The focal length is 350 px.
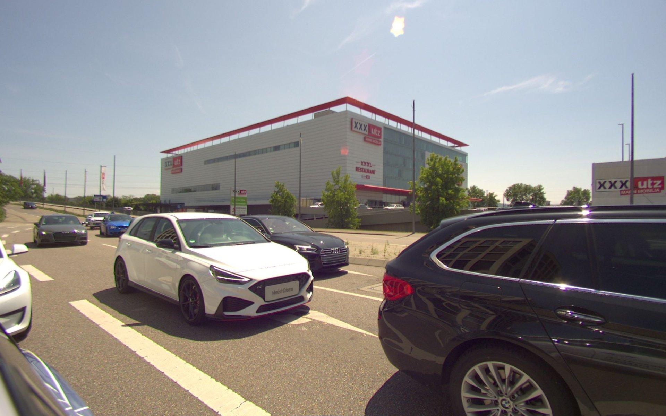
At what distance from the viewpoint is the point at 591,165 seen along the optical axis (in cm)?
3037

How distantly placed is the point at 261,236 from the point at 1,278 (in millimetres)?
3272

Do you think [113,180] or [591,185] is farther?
[113,180]

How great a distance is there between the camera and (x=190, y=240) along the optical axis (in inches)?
200

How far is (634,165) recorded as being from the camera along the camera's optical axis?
28.4m

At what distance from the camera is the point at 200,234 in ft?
23.9

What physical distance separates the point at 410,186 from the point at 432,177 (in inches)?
97.4

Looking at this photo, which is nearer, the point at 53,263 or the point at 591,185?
the point at 53,263

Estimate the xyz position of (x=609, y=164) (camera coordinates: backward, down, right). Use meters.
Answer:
(-29.58, -3.55, 24.05)

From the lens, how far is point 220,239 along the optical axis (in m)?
6.39

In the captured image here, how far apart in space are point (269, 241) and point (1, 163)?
74692mm

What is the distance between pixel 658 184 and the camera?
2729cm

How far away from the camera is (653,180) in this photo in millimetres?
27485

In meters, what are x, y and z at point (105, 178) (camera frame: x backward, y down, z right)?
(-74.44, -6.04, -47.80)

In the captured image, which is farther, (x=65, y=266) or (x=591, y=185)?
(x=591, y=185)

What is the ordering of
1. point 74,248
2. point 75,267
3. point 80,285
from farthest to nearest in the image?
point 74,248 > point 75,267 > point 80,285

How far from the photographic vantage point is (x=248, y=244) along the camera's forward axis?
17.0 ft

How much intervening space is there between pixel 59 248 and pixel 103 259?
6.26 m

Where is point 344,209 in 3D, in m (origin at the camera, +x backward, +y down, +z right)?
(-42.49, 0.31, 2.01)

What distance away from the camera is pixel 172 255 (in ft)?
15.9

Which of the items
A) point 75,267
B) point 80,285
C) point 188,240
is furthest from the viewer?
point 75,267

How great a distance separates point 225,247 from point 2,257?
2.77 meters

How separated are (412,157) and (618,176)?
56.0 feet
